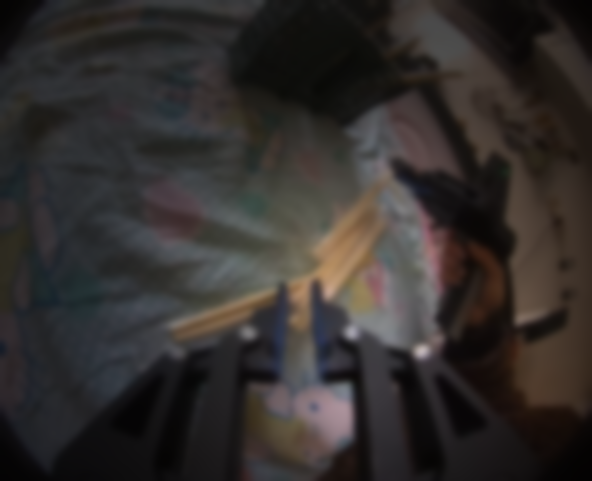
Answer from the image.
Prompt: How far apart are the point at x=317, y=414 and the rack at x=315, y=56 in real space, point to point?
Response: 0.284 metres.

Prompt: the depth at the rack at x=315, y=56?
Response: 0.154 metres.

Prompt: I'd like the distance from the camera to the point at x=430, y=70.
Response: 0.833 metres.

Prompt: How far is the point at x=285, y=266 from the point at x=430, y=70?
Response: 1.369 metres.

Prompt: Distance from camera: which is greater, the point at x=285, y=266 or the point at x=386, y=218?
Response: The point at x=386, y=218.

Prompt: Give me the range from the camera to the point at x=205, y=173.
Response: 0.122 metres.

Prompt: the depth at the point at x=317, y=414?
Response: 0.123 metres.

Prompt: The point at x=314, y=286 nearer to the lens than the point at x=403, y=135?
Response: Yes.

